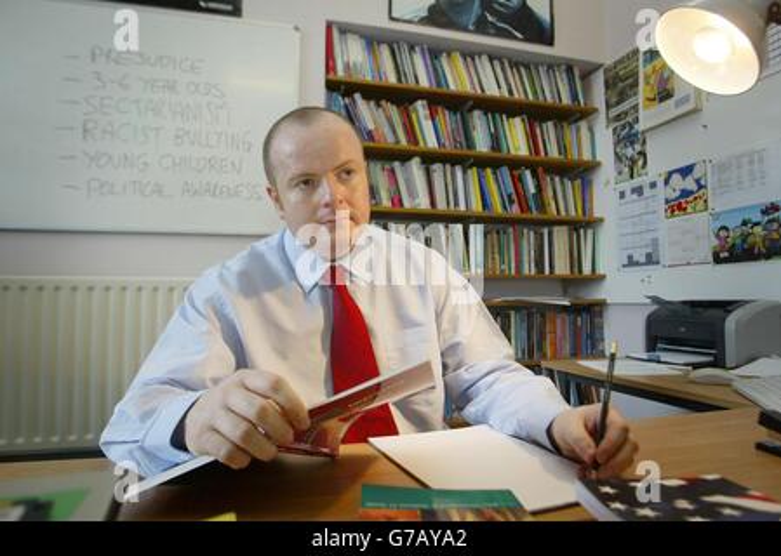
### Identify the one closer to the camera: the spot at 329,355 or the pen.
(A) the spot at 329,355
(B) the pen
B

### what depth is the white paper on desk at pixel 484,464 at
(A) 59cm
(B) 105cm
A

### Can you measure the white paper on desk at pixel 484,464 to the pen at pixel 607,395?
(A) 15cm
(B) 4cm
(C) 8cm
A

### How much further away from here is the spot at 127,445 than the spot at 282,398?
(A) 9cm
(B) 6cm
(C) 13cm
C

### What's the as-the-crow-flies distance from the spot at 329,355 to the spot at 319,450?
(A) 27cm
(B) 59cm
A

### Report the depth value at the spot at 319,450.
(A) 62cm
(B) 30cm
(C) 43cm
A

### Can you measure the spot at 127,445 to the spot at 282,398?
(A) 26cm
(B) 54cm
A

